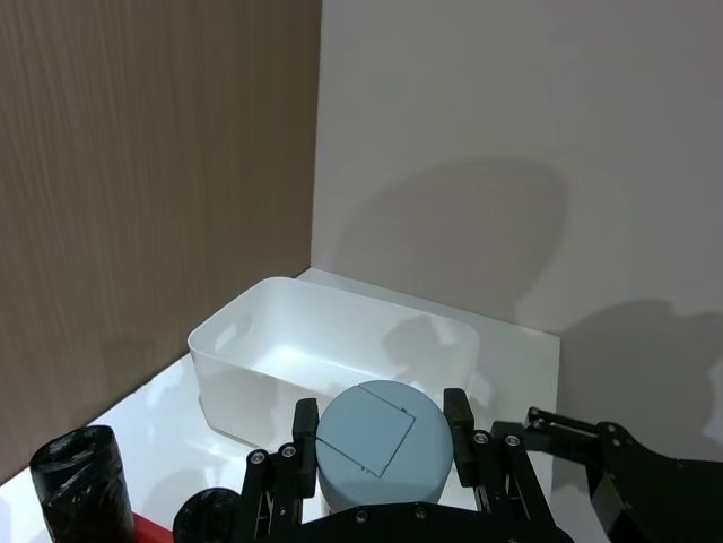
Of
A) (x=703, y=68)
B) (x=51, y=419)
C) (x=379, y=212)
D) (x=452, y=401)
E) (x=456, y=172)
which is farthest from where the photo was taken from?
(x=379, y=212)

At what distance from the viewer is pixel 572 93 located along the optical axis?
620mm

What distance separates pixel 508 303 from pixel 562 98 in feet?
1.102

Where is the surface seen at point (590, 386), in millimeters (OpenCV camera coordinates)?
(389, 209, 760)

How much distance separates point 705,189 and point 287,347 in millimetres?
617

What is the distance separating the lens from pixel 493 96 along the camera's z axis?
66.4 centimetres

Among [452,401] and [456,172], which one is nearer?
[452,401]

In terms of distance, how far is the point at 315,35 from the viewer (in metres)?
0.728

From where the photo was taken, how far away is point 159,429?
1.642ft

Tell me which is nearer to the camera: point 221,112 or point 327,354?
point 221,112

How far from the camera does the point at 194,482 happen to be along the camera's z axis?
1.461 ft

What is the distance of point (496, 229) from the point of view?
73.2 centimetres

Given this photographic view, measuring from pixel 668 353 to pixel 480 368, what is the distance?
0.987ft

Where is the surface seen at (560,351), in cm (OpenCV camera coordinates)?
(33.9, 14.8, 76.3)

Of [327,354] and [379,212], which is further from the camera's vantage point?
[379,212]

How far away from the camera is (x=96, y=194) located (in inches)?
17.50

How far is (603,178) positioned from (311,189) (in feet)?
1.615

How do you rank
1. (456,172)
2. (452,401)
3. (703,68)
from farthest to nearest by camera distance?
(456,172) > (703,68) > (452,401)

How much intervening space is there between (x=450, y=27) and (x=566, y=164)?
266 millimetres

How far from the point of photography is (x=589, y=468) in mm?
240

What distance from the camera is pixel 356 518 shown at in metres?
0.135

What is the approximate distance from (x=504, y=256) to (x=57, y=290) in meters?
0.620

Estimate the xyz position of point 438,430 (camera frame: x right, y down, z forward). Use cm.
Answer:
(2.7, 6.1, 16.3)
